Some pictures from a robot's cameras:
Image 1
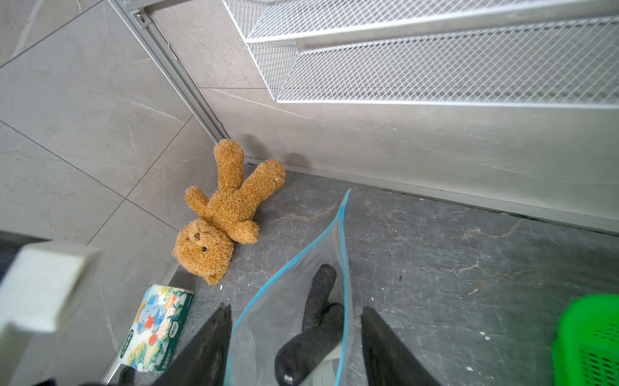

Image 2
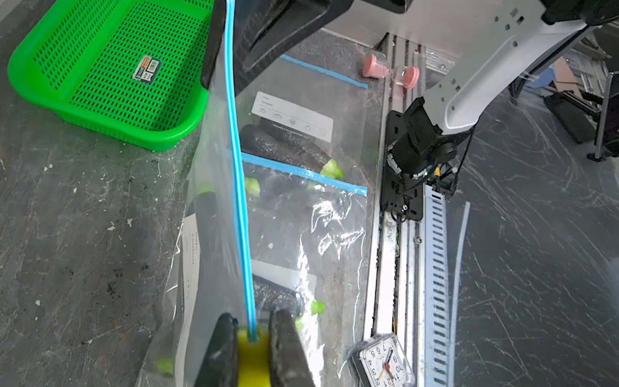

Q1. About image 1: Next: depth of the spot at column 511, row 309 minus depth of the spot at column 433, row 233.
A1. -87mm

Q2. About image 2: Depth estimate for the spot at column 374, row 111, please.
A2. 692mm

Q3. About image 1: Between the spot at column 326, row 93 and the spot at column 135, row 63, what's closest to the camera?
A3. the spot at column 326, row 93

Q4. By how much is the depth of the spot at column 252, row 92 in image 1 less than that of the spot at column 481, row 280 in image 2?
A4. 129mm

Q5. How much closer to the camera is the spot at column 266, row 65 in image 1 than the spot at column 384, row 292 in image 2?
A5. 271mm

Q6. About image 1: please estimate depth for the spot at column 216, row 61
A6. 467mm

